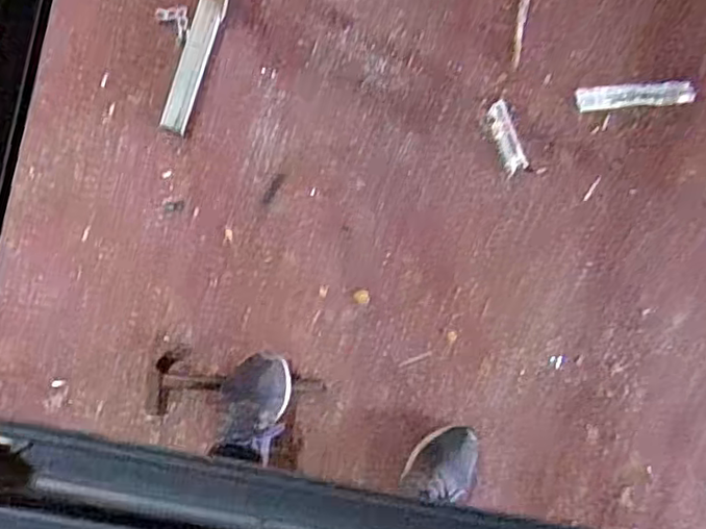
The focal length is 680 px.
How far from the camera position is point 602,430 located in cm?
122.5

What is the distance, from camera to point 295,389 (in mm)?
1165

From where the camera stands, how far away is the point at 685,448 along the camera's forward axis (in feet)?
4.059

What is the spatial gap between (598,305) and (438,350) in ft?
0.961

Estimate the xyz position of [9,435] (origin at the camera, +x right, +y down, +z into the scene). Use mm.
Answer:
(-152, 76, 300)

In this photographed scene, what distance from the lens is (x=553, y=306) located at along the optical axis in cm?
120.6

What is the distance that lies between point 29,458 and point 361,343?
0.896m

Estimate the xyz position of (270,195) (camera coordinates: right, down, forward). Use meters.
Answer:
(-0.140, -0.117, 1.150)

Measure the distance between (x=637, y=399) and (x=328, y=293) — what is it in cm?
58.5

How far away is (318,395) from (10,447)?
890mm

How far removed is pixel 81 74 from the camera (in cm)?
110.8

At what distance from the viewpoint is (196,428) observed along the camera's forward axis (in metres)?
1.162

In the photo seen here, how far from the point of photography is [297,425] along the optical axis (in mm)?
1165

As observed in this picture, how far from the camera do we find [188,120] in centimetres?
112.4

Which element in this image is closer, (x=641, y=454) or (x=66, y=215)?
(x=66, y=215)

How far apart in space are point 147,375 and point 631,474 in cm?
88.1

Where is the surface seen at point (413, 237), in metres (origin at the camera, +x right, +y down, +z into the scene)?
(0.106, -0.046, 1.178)

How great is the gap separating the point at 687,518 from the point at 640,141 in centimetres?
70.8

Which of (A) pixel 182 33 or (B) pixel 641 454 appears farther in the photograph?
(B) pixel 641 454

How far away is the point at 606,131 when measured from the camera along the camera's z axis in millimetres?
1183
